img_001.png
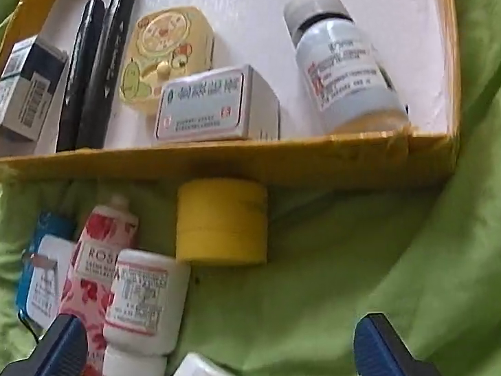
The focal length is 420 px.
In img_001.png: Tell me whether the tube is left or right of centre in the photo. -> Left.
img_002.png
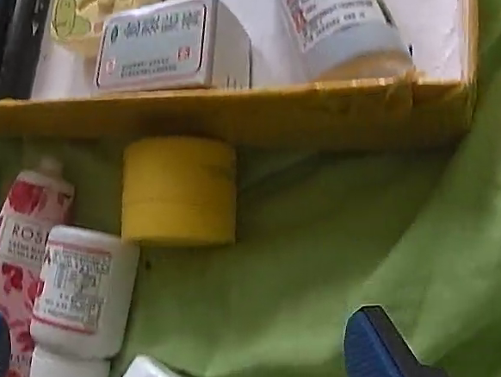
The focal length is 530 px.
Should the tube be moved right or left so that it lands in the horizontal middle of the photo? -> Right.
